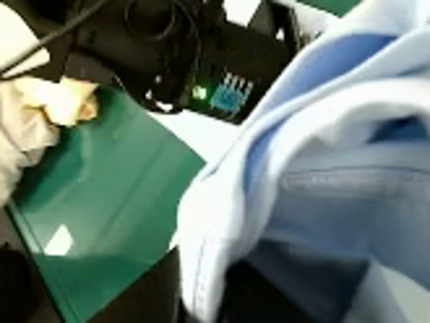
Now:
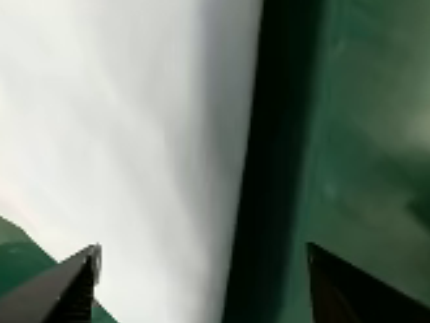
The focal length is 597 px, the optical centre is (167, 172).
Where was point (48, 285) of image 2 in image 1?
on the gripper
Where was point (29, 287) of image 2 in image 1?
on the gripper
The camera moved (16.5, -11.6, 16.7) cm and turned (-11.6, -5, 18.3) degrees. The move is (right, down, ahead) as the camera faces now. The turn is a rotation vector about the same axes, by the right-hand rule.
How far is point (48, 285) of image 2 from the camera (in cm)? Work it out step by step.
Match in image 1: it moves with the camera, so can't triangulate
Depth ≈ 13.8 cm
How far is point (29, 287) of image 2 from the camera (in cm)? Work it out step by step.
Match in image 1: it moves with the camera, so can't triangulate
Depth ≈ 13.7 cm
